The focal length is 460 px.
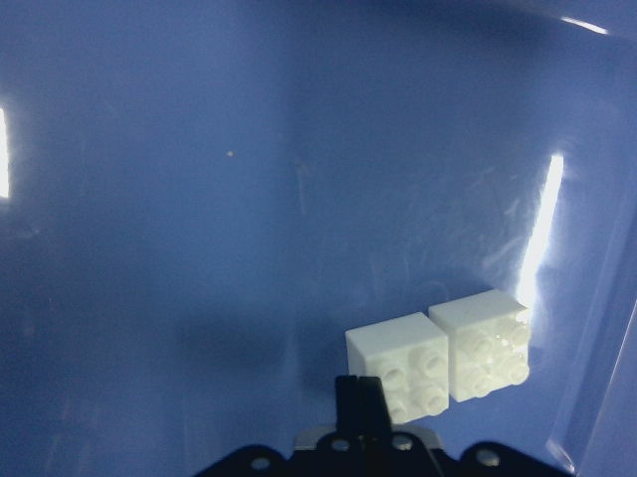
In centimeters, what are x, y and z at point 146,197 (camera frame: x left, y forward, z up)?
(5.3, 13.9, 1.3)

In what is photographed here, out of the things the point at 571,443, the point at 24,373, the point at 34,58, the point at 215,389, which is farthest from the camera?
the point at 571,443

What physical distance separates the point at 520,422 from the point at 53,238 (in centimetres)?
21.1

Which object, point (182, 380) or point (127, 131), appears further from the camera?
point (182, 380)

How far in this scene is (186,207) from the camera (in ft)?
0.471

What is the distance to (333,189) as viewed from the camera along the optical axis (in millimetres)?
157

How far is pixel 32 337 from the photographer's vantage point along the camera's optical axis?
14.0 centimetres

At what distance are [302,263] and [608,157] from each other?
0.445 feet

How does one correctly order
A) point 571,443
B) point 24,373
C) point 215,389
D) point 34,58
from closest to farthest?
point 34,58, point 24,373, point 215,389, point 571,443

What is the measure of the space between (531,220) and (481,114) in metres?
0.051

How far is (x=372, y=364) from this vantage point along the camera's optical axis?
0.156 meters

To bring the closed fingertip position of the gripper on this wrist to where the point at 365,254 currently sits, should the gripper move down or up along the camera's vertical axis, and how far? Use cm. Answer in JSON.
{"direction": "up", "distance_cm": 5.2}

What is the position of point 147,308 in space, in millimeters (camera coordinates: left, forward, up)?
(56, 149, -22)

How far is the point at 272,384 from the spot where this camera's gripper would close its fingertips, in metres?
0.033

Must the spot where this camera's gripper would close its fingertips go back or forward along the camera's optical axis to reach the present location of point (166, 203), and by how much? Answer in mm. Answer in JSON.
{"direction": "back", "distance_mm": 19}

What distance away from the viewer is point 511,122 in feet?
0.561

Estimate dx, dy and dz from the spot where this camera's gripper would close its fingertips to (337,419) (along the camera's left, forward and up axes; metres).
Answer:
(0.008, -0.032, 0.007)

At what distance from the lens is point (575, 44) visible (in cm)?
17.0

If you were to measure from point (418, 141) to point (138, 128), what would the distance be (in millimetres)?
91

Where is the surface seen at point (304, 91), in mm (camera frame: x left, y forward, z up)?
(5, 145, 47)

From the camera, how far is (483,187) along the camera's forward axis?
0.574 feet

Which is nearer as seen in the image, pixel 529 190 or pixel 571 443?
pixel 529 190

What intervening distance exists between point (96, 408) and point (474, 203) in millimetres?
152

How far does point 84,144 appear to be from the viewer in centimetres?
13.0

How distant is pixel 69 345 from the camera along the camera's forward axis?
144 mm

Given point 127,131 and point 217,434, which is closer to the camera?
point 127,131

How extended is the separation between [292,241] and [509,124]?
9.2 cm
